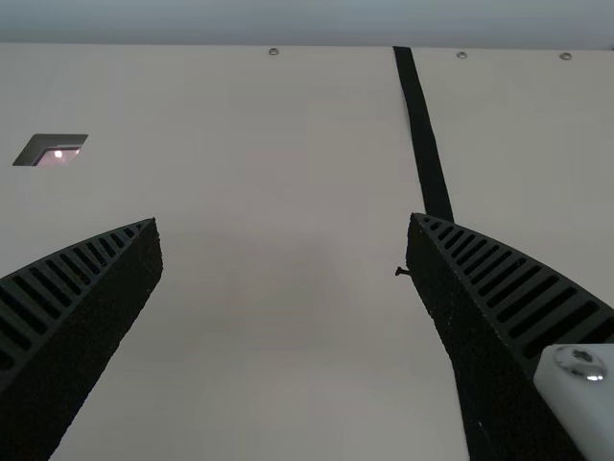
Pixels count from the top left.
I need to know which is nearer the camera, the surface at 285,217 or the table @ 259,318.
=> table @ 259,318
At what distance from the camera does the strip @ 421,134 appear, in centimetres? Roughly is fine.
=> 41
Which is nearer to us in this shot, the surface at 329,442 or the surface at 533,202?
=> surface at 329,442
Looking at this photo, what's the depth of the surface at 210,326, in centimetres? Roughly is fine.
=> 28
